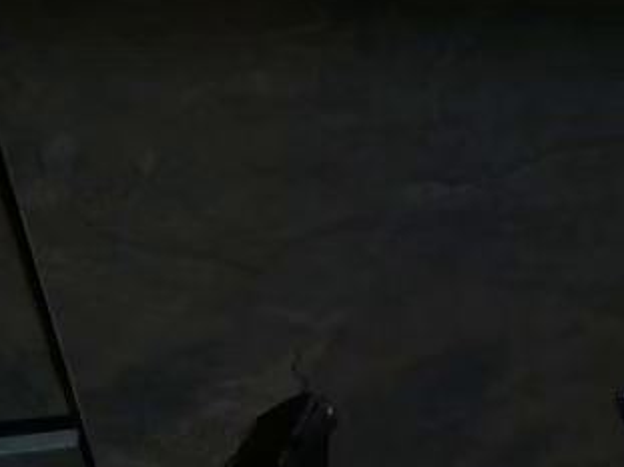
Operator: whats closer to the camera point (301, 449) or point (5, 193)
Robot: Point (301, 449)
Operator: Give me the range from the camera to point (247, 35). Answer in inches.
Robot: Approx. 6.5 in
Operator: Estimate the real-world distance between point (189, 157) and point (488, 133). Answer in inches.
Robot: Approx. 2.6 in
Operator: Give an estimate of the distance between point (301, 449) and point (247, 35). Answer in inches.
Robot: Approx. 3.8 in
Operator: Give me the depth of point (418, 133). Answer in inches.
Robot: Approx. 7.3 in
